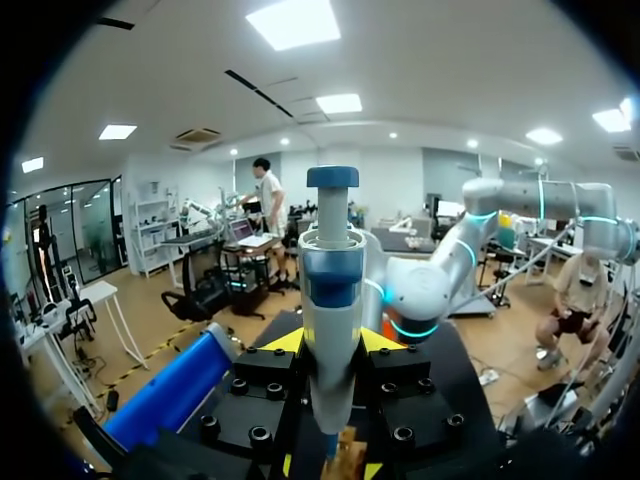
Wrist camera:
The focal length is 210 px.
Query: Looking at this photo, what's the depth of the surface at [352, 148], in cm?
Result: 490.3
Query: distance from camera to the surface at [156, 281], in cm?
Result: 288.4
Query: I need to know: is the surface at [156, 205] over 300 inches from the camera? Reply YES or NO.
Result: NO
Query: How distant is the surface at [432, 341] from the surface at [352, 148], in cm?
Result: 516.9
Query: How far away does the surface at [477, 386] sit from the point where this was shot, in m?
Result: 0.373
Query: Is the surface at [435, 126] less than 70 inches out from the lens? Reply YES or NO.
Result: NO
